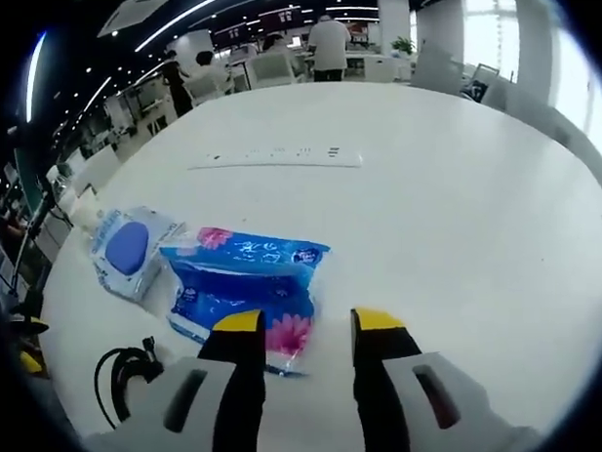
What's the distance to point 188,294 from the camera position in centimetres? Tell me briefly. The camera is 14.6 cm from point 188,294.
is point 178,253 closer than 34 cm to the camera yes
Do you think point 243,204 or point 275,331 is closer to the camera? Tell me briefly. Point 275,331 is closer to the camera.
